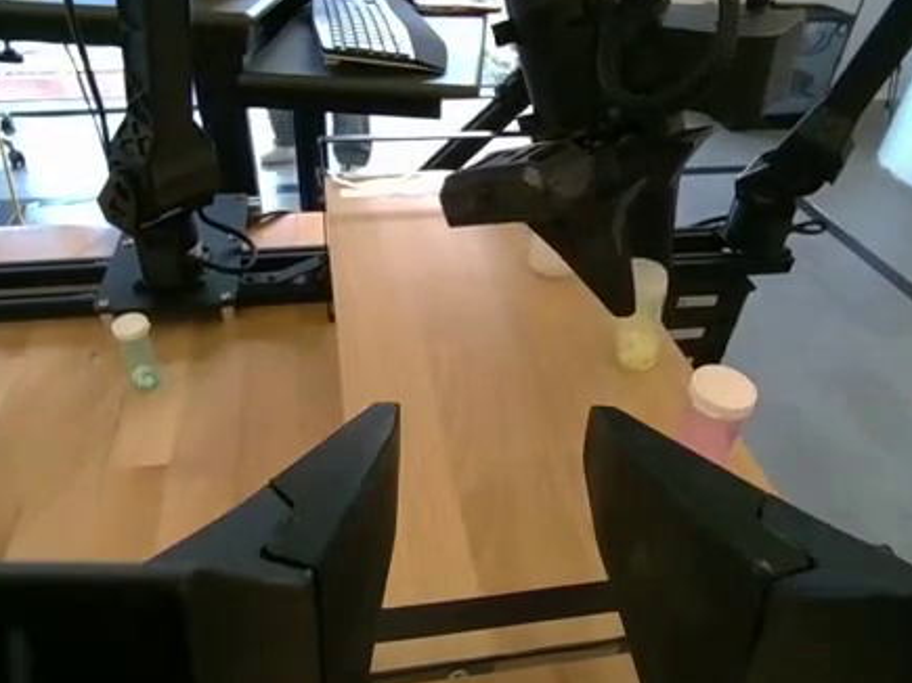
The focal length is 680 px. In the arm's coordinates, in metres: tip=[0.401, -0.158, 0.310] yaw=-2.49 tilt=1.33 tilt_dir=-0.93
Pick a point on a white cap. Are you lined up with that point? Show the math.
White cap: at (720, 409)
Where the gripper would land if lowered vertically: below the image
Offset right in the image ~ 0.111 m
Offset up in the image ~ 0.129 m
Image right, in the arm's axes = (cos(yaw), sin(yaw)) = (cos(-2.49), sin(-2.49)) = (-0.795, -0.606)
Image up, in the arm's axes = (-sin(yaw), cos(yaw)) = (0.606, -0.795)
Move = offset right * image right + offset up * image up = 0.111 * (-0.795, -0.606) + 0.129 * (0.606, -0.795) = (-0.010, -0.170) m
Target = tip + move = (0.401, -0.158) + (-0.010, -0.170) = (0.391, -0.328) m
Distance to move = sqrt((-0.010)**2 + (-0.170)**2) = 0.170 m
Lined up (within 0.02 m)? 0.170 >= 0.02, so no
